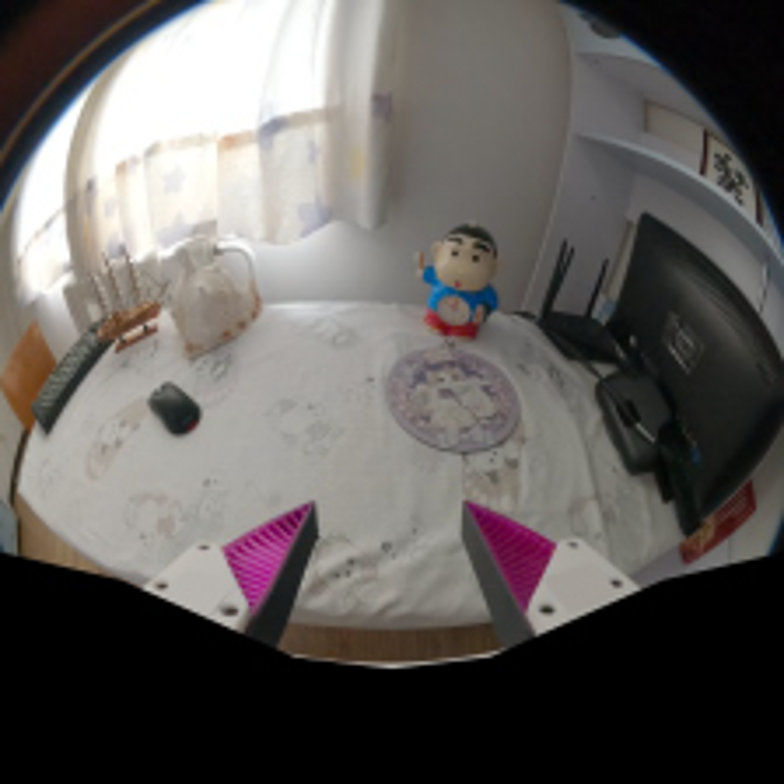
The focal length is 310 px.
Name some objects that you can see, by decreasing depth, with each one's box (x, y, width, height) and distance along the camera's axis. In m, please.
1. cartoon boy figurine: [416, 224, 84, 116]; 0.532 m
2. round purple placemat: [385, 346, 133, 106]; 0.494 m
3. white cloth-covered pitcher: [168, 238, 94, 119]; 0.469 m
4. black computer mouse: [147, 382, 53, 52]; 0.387 m

